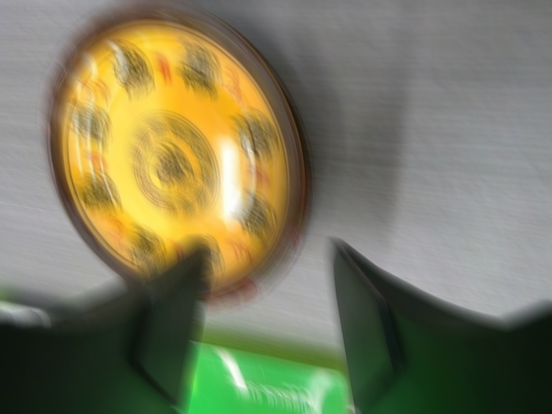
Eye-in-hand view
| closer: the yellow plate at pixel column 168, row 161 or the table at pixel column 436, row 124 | The table |
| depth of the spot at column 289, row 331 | 21.3 cm |
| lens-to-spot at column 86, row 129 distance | 19.9 cm |
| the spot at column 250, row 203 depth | 17.9 cm |
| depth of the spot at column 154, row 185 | 19.9 cm |
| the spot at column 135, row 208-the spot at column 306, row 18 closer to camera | The spot at column 306, row 18 |
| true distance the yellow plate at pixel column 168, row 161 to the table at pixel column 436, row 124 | 13.3 cm |
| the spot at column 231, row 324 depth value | 22.7 cm |
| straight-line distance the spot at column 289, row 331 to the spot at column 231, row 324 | 3.9 cm |
